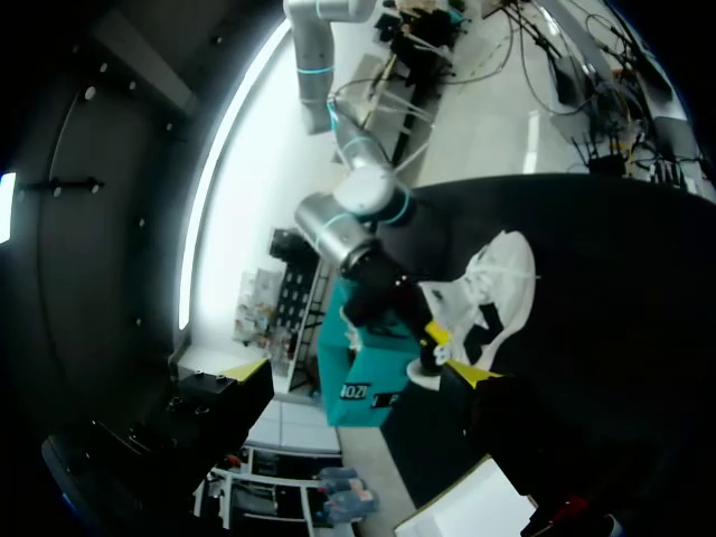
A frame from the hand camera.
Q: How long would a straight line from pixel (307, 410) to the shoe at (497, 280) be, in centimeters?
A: 346.6cm
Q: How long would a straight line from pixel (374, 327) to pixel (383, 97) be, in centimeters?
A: 345.1cm
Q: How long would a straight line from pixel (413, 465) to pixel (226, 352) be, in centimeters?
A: 385.6cm
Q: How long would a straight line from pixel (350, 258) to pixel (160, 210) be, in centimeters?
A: 337.0cm
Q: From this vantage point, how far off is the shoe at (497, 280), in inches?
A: 11.0in
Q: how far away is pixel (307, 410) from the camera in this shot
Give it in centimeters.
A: 298.3cm
